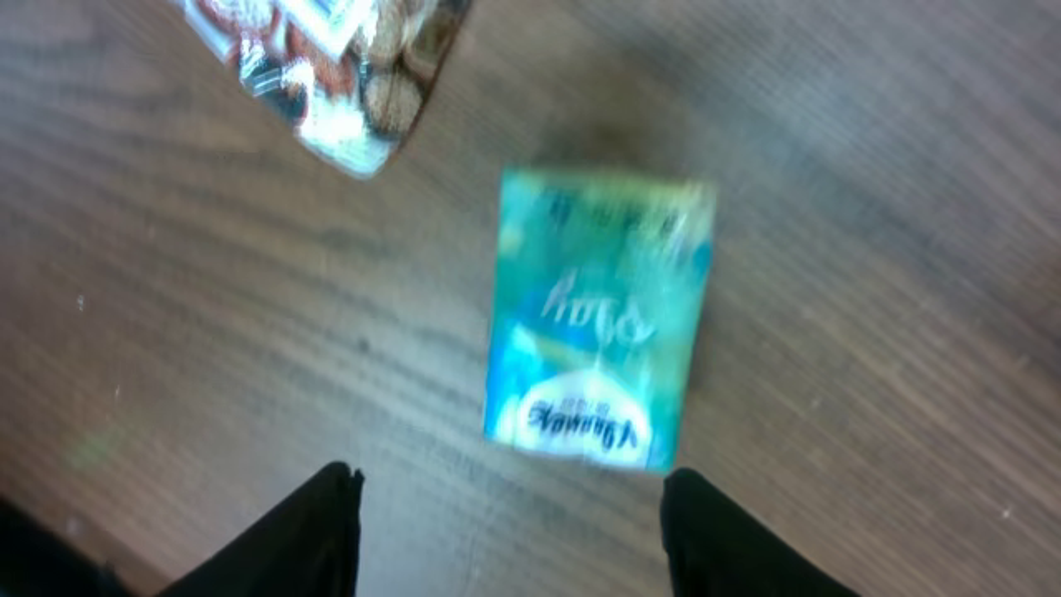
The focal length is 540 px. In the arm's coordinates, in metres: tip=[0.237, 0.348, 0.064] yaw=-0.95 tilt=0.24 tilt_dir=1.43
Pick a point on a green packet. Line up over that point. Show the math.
Green packet: at (605, 231)
Going straight down, the gripper lands at: (556, 388)
Error right in the picture: about 0.010 m
Error up in the picture: about 0.040 m
Picture right, in the arm's axes = (cos(yaw), sin(yaw)) = (cos(-0.95), sin(-0.95)) = (0.582, -0.813)
Picture up, in the arm's axes = (-sin(yaw), cos(yaw)) = (0.813, 0.582)
Move = error right * picture right + error up * picture up = 0.010 * (0.582, -0.813) + 0.040 * (0.813, 0.582) = (0.038, 0.015) m
Target = tip + move = (0.237, 0.348) + (0.038, 0.015) = (0.275, 0.363) m
Distance to move = sqrt(0.038^2 + 0.015^2) = 0.041 m
Already lined up (within 0.02 m)? 0.041 >= 0.02, so no
